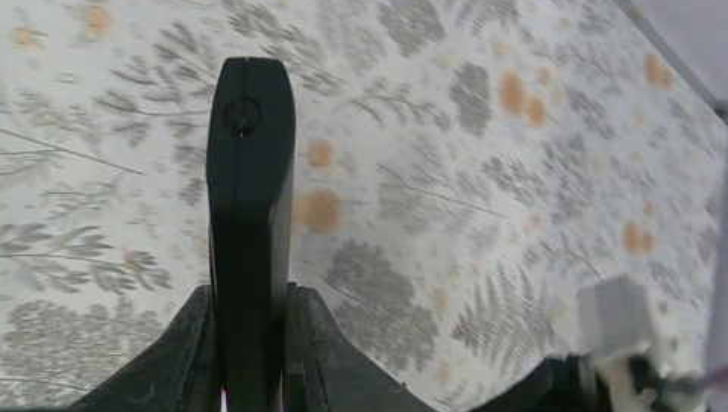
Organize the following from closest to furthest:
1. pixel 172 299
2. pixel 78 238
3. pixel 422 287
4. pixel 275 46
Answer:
pixel 78 238, pixel 172 299, pixel 275 46, pixel 422 287

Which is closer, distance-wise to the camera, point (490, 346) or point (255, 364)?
point (255, 364)

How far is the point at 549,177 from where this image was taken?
25.58 inches

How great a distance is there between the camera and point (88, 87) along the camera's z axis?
1.080 ft

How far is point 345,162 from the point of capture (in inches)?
18.12

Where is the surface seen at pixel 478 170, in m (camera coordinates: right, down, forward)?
(0.094, -0.030, 0.570)

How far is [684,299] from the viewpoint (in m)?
0.867

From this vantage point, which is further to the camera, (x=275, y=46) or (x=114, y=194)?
(x=275, y=46)

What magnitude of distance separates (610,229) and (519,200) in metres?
0.171

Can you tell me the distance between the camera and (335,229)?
0.452 m

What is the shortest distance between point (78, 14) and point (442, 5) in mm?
308

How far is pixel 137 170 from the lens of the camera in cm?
34.8

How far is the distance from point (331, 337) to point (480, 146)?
481mm

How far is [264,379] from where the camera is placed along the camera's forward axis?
0.118m

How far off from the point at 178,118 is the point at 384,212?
0.179m

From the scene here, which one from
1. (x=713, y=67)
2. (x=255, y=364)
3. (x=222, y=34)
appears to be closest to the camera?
(x=255, y=364)

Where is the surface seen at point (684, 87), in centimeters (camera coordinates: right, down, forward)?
(39.5, -14.8, 87.9)

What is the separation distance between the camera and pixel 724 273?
95.5 cm

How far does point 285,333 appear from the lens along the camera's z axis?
0.117m

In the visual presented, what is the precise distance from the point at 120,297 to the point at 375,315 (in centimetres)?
19.9

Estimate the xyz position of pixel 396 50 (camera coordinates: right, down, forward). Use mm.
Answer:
(23, -117, 501)

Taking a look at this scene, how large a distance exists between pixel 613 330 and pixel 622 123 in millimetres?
529

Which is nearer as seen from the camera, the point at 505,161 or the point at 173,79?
the point at 173,79
